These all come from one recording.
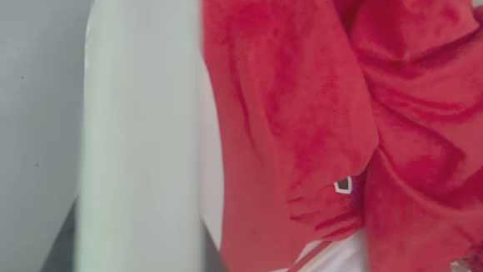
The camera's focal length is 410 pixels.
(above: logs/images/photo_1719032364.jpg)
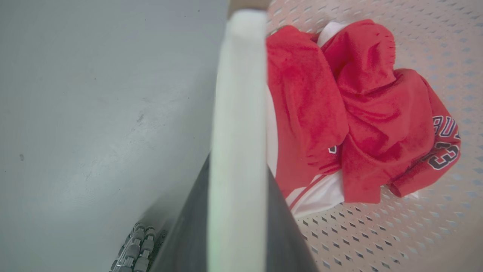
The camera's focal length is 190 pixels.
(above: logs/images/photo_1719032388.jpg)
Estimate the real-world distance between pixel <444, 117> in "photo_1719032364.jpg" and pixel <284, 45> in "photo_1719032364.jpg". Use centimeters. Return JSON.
{"result_cm": 9.4}
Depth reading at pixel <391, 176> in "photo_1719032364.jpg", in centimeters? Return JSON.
{"result_cm": 24.8}
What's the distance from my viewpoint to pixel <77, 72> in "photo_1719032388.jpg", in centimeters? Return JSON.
{"result_cm": 34.0}
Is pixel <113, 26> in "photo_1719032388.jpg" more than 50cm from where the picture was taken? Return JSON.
{"result": false}
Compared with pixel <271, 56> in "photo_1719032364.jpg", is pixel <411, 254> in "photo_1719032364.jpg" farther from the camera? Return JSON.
{"result": true}
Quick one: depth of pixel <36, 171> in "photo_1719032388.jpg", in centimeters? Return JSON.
{"result_cm": 33.4}
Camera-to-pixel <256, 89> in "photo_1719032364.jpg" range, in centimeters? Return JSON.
{"result_cm": 21.8}
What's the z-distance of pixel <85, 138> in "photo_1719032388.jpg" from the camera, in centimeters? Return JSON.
{"result_cm": 35.0}
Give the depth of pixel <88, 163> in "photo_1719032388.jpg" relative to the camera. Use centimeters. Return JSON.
{"result_cm": 35.4}
